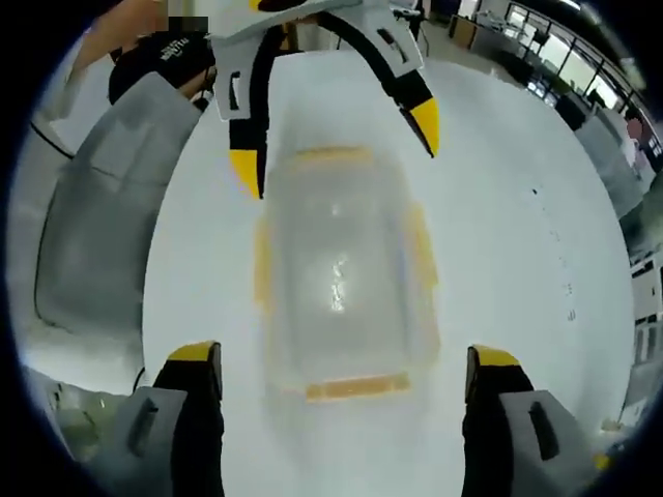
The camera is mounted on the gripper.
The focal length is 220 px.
Operator: Camera-to-container near 340,274 range? [inches] Roughly is fine. Return JSON.
Robot: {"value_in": 8}
Operator: which one closer to camera, the spot at pixel 236,232 or the spot at pixel 406,75? Return JSON.
Robot: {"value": "spot at pixel 406,75"}
Operator: Is the spot at pixel 445,243 nearer than 4 inches to the camera or not? Return JSON.
Robot: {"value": false}
Operator: What's the depth of the spot at pixel 256,371 in this frame? [inches] Roughly is fine. Return JSON.
Robot: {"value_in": 7}
Operator: Between the spot at pixel 378,339 and the container near 340,274, how far is it? [inches] Roughly is fine. Return JSON.
Robot: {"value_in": 3}
Operator: What is the distance between the camera and the spot at pixel 378,339? [inches] Roughly is fine. Return JSON.
Robot: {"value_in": 7}
Operator: Now find how far the spot at pixel 256,371 is from the spot at pixel 325,198. [inches] Roughly is fine. Return JSON.
Robot: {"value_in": 8}
Operator: Where along the depth axis is the spot at pixel 325,198, counting from the camera? [inches] Roughly is fine. Return JSON.
Robot: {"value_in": 9}
